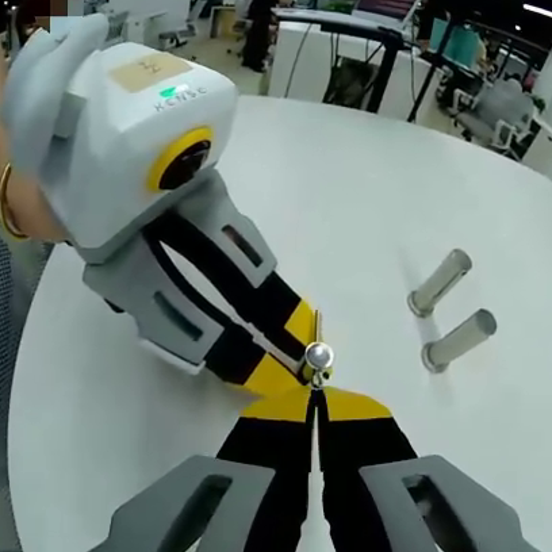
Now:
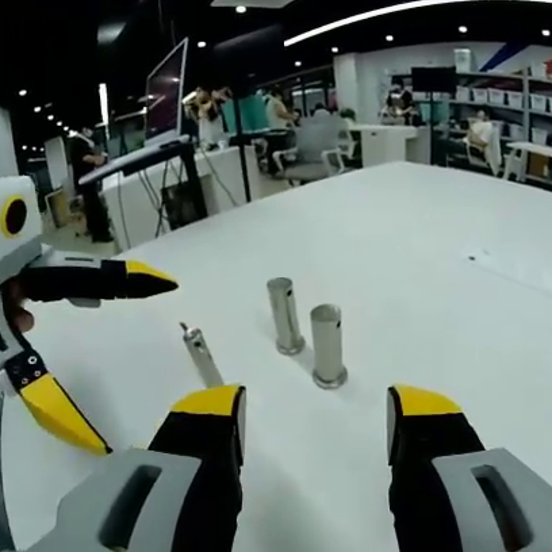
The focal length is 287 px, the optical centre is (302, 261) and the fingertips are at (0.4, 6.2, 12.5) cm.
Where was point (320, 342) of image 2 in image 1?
[457, 336]
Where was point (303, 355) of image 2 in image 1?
[425, 322]
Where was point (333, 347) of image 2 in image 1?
[463, 347]
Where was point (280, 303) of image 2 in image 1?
[448, 275]
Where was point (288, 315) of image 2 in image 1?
[444, 287]
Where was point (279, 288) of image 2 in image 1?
[458, 265]
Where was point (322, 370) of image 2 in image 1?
[436, 351]
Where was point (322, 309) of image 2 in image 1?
[483, 314]
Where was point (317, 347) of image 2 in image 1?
[451, 335]
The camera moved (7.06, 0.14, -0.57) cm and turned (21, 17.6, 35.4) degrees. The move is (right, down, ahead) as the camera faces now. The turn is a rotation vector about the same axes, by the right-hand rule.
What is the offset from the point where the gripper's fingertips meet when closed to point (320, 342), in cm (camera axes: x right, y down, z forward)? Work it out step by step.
In image 1: (457, 336)
Lens distortion: too large to triangulate
Depth by eye ≈ 17.9 cm
Right of the camera = (x − centre x) × depth ÷ focal length = (320 − 302) × 17.9 ÷ 287 = 1.1 cm
Down from the camera = (y − centre y) × depth ÷ focal length = (342 − 261) × 17.9 ÷ 287 = 5.1 cm
Offset = (right, down, depth) − fingertips = (1.1, 5.1, 17.9) − (0.4, 6.2, 12.5) = (0.7, -1.1, 5.4) cm
Would the fingertips close on that exact spot? no
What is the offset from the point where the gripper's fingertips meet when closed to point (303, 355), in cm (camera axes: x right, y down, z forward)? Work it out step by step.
In image 1: (425, 322)
Lens distortion: too large to triangulate
Depth by eye ≈ 22.8 cm
Right of the camera ≈ 0.1 cm
Down from the camera ≈ 7.7 cm
Offset = (right, down, depth) − fingertips = (0.1, 7.7, 22.8) − (0.4, 6.2, 12.5) = (-0.3, 1.5, 10.3) cm
Would the fingertips close on that exact spot? no
